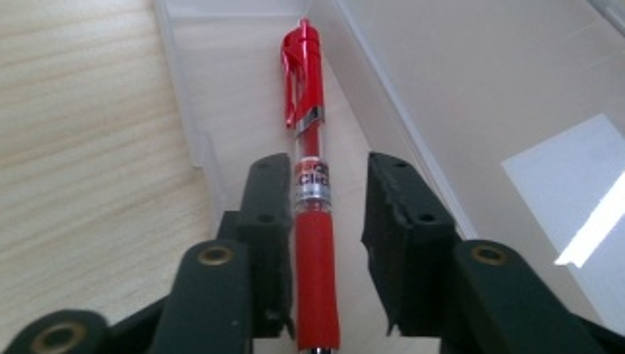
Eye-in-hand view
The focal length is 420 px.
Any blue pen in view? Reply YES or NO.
NO
